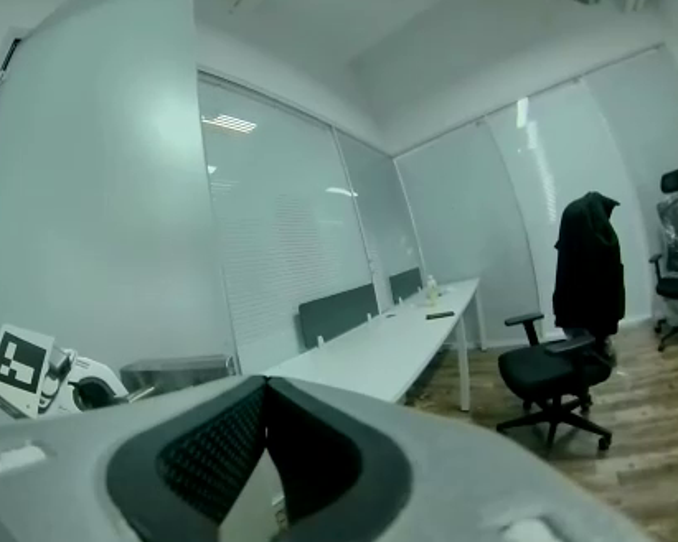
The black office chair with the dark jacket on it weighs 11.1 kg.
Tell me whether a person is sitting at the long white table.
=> No, nobody is sitting at the long white table.
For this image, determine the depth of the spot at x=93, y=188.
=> roughly 53.9 cm
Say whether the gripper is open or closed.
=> Closed, with the fingertips touching.
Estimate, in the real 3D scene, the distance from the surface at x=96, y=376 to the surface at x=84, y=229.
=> roughly 65.6 cm
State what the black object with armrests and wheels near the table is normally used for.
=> It is an office chair, normally used for sitting at a desk or table.
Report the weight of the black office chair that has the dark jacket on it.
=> The black office chair weighs 11.1 kg.
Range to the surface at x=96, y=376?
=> roughly 19.9 cm
